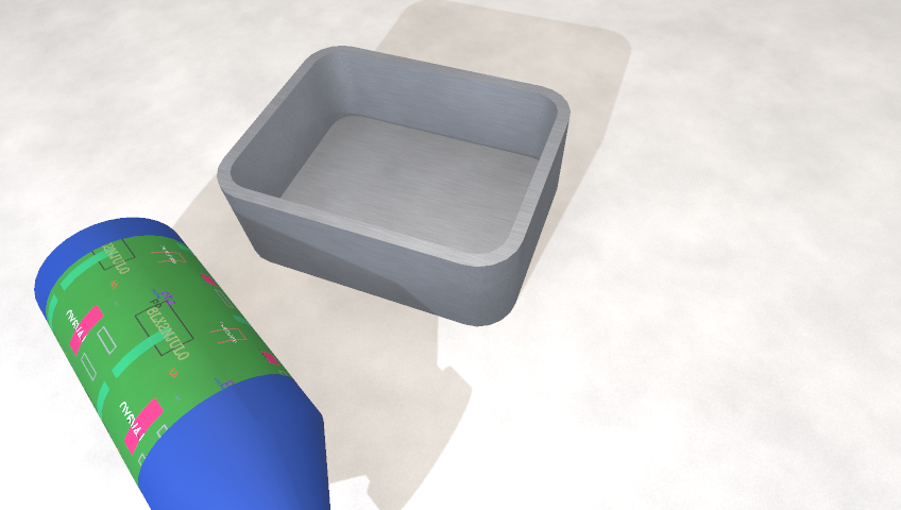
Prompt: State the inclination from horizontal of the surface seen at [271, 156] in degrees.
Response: about 90°

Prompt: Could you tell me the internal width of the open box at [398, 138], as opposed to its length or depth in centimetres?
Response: about 11.4cm

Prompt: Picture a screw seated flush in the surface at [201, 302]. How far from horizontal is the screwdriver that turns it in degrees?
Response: about 46°

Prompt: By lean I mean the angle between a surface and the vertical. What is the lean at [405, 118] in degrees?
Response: about 0°

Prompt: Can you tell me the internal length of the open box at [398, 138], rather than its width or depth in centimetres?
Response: about 14.7cm

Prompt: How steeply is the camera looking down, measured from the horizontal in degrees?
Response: about 55°

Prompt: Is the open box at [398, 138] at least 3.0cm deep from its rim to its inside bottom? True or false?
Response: true

